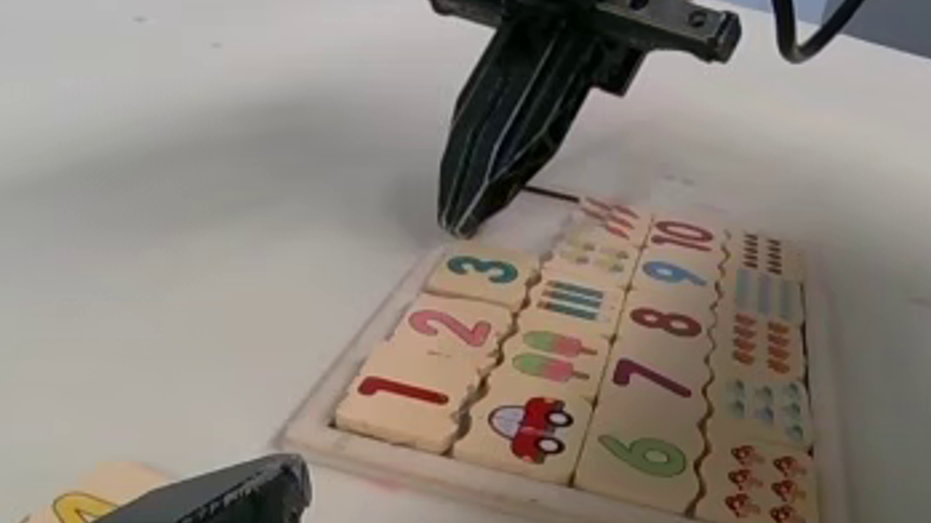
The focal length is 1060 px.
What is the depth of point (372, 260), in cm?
31.5
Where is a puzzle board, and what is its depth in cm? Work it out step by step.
Location: (622, 377)
Edge pixels: (381, 305), (838, 424)
Size in the image = √((838 - 381)² + (424 - 305)²) = 472 px
True size ≈ 12.6 cm
Depth = focal length × true size / size in the image = 1060 × 12.6 / 472 = 28.3 cm
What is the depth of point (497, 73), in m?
0.333
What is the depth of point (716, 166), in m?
0.464
